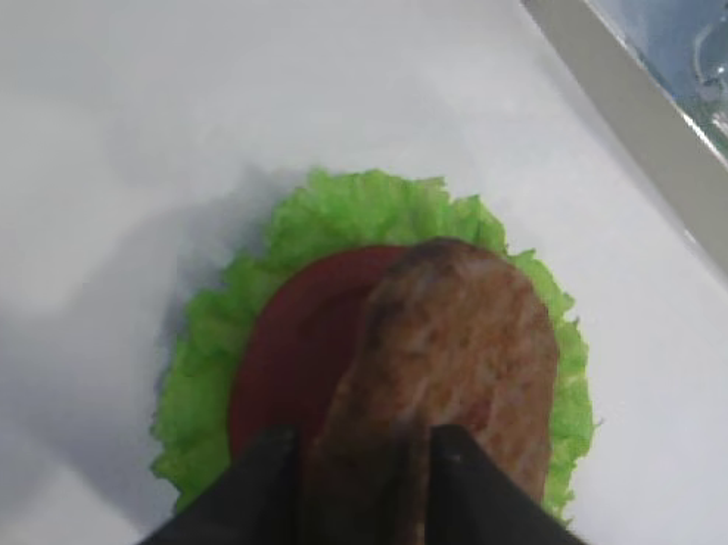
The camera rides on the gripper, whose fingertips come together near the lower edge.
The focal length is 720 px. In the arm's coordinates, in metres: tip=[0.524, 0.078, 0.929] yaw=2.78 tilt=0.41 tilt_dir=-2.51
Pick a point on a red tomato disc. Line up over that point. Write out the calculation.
Red tomato disc: pixel (294, 361)
Spot straight below the gripper: (368, 530)
Error right in the picture ≈ -0.006 m
Error up in the picture ≈ 0.024 m
Picture right, in the arm's axes = (cos(yaw), sin(yaw)) = (cos(2.78), sin(2.78)) = (-0.935, 0.354)
Picture up, in the arm's axes = (-sin(yaw), cos(yaw)) = (-0.354, -0.935)
Move = error right · picture right + error up · picture up = -0.006 · (-0.935, 0.354) + 0.024 · (-0.354, -0.935) = (-0.003, -0.025) m
Target = tip + move = (0.524, 0.078) + (-0.003, -0.025) = (0.521, 0.053) m
Length of the move = √((-0.003)² + (-0.025)²) = 0.025 m
Already lined up (within 0.02 m)? 0.025 ≥ 0.02, so no
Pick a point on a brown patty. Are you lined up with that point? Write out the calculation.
Brown patty: pixel (454, 370)
Spot straight below the gripper: (368, 530)
Error right in the picture ≈ 0.014 m
Error up in the picture ≈ 0.027 m
Picture right, in the arm's axes = (cos(yaw), sin(yaw)) = (cos(2.78), sin(2.78)) = (-0.935, 0.354)
Picture up, in the arm's axes = (-sin(yaw), cos(yaw)) = (-0.354, -0.935)
Move = error right · picture right + error up · picture up = 0.014 · (-0.935, 0.354) + 0.027 · (-0.354, -0.935) = (-0.023, -0.020) m
Target = tip + move = (0.524, 0.078) + (-0.023, -0.020) = (0.501, 0.058) m
Length of the move = √((-0.023)² + (-0.020)²) = 0.030 m
Lined up (within 0.02 m)? 0.030 ≥ 0.02, so no
